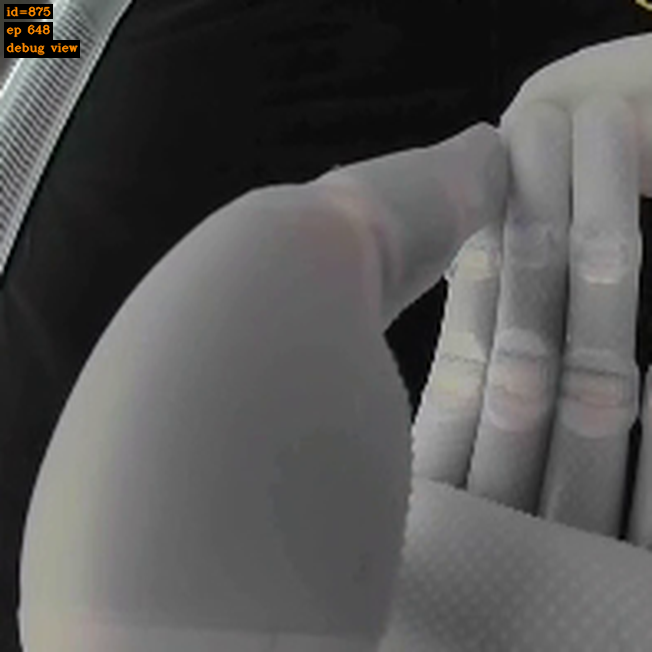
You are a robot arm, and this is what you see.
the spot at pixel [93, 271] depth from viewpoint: 1029 millimetres.
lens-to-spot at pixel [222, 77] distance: 1027 millimetres.
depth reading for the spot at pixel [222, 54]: 1056 millimetres.
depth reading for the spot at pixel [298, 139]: 863 millimetres.
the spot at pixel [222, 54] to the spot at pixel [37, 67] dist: 696 millimetres.
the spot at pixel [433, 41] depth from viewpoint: 791 millimetres.
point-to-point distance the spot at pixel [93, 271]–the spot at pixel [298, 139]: 581 millimetres.
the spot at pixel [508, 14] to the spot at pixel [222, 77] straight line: 685 millimetres.
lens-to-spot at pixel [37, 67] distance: 1192 millimetres.
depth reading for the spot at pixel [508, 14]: 733 millimetres.
